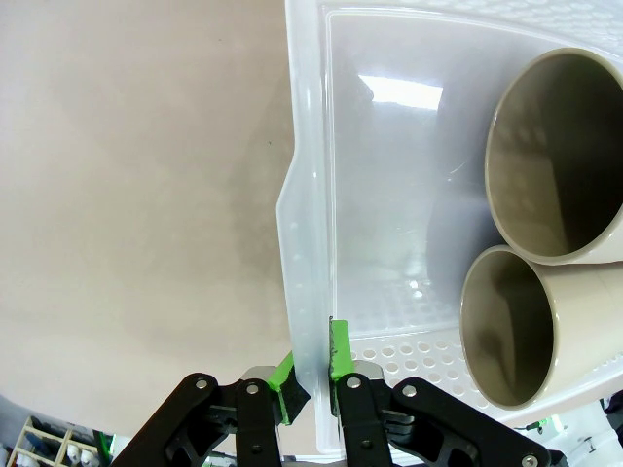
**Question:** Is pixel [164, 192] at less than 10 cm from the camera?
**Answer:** no

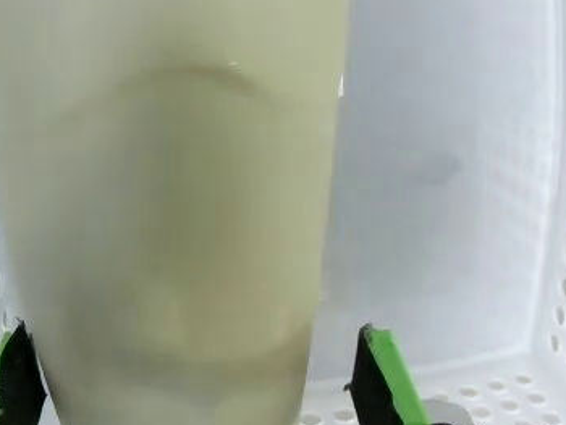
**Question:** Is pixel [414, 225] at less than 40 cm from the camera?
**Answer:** yes

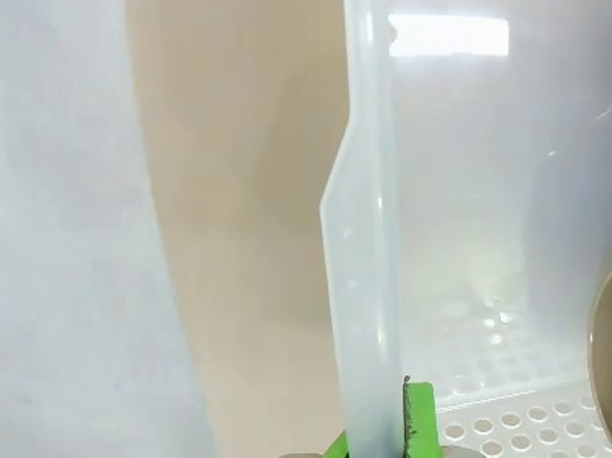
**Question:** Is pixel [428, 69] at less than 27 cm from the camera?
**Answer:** yes

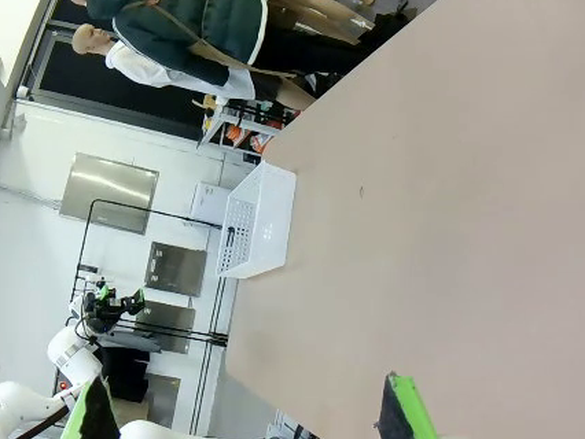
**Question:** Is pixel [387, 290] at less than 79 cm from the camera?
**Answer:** yes

